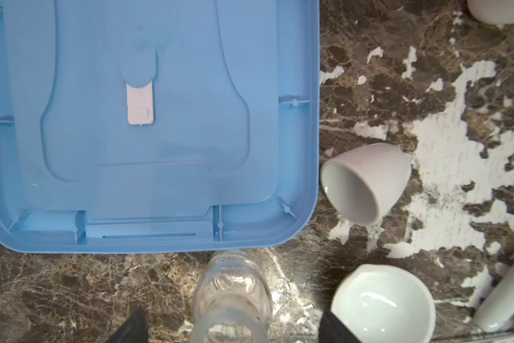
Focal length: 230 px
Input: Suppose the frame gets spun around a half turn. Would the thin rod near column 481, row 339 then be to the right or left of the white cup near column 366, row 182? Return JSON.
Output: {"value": "left"}
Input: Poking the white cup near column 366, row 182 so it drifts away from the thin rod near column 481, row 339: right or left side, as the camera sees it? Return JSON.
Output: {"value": "right"}
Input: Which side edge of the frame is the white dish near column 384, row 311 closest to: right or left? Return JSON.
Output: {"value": "right"}
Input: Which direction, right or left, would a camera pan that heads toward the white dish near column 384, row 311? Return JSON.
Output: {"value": "right"}
